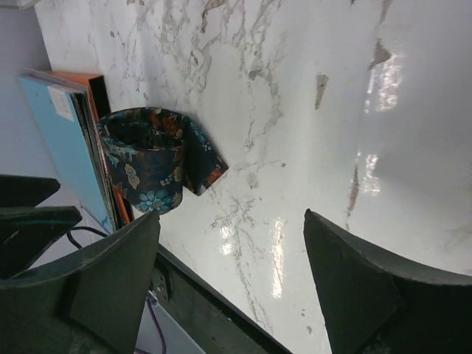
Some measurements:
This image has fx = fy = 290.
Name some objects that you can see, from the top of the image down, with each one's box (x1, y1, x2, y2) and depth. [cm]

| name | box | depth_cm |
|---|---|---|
| orange folder | [50, 71, 131, 224] | 37.5 |
| light blue binder | [19, 75, 114, 232] | 44.4 |
| floral fabric tie | [97, 107, 228, 215] | 24.5 |

